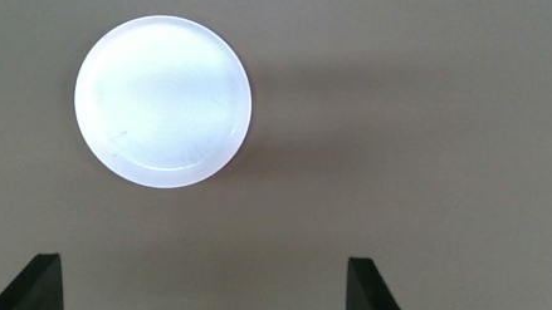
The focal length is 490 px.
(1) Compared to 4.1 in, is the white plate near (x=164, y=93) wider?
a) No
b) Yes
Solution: b) Yes
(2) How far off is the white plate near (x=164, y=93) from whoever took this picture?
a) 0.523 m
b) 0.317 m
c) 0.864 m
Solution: a) 0.523 m
